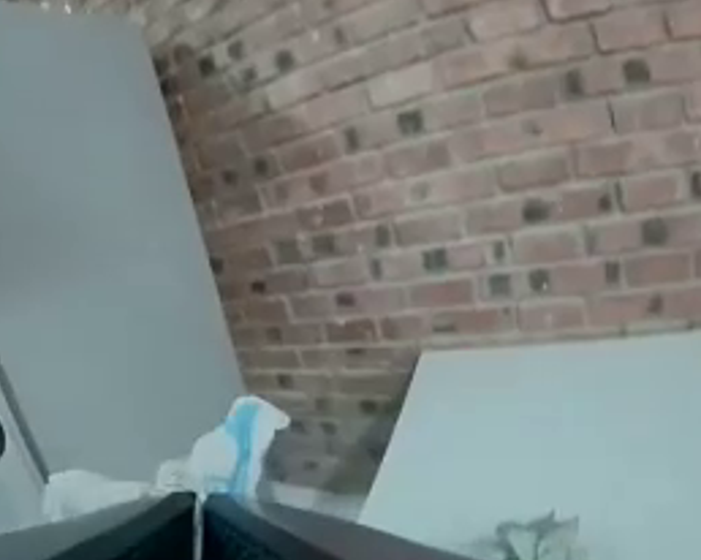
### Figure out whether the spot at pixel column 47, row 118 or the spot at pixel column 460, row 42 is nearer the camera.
the spot at pixel column 47, row 118

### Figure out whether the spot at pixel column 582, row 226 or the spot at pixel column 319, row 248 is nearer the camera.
the spot at pixel column 582, row 226

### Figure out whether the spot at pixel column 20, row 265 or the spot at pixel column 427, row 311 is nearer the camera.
the spot at pixel column 20, row 265

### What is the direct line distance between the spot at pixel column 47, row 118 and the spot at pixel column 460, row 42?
~640 mm

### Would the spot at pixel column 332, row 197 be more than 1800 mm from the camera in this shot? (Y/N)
N

